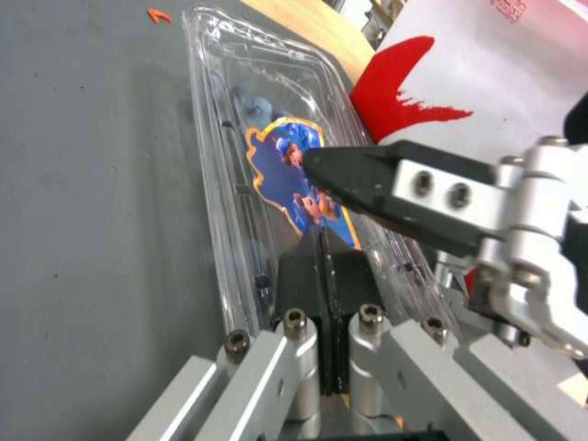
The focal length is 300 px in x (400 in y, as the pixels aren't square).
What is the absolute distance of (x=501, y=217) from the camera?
11.6 cm

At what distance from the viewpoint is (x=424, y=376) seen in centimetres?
7.3

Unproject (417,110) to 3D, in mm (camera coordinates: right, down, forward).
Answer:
(125, -85, 301)

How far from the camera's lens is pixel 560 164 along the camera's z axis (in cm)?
11.1

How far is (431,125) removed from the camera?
29.0 centimetres

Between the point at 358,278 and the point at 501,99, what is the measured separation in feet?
0.71

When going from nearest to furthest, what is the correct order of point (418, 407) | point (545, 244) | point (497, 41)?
1. point (418, 407)
2. point (545, 244)
3. point (497, 41)

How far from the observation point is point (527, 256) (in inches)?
4.21

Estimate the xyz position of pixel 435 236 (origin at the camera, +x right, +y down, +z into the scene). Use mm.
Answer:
(59, 4, 123)

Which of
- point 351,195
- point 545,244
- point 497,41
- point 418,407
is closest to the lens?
point 418,407

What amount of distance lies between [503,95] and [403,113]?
0.09 m

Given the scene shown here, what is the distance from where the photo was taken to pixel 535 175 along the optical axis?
0.372ft

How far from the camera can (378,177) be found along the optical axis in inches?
5.43

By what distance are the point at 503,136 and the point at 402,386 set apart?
22.9cm

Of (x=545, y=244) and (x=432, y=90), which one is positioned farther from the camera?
(x=432, y=90)

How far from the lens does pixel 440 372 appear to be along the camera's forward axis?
7.2cm

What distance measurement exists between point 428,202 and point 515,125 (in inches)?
6.73

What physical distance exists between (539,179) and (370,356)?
8.4cm

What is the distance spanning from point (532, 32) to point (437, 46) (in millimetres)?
76

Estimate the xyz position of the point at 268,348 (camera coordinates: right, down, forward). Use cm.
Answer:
(-0.7, 2.7, 8.4)

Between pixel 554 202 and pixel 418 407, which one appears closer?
pixel 418 407

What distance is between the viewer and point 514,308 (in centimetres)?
11.7

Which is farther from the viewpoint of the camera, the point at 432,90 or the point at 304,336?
the point at 432,90
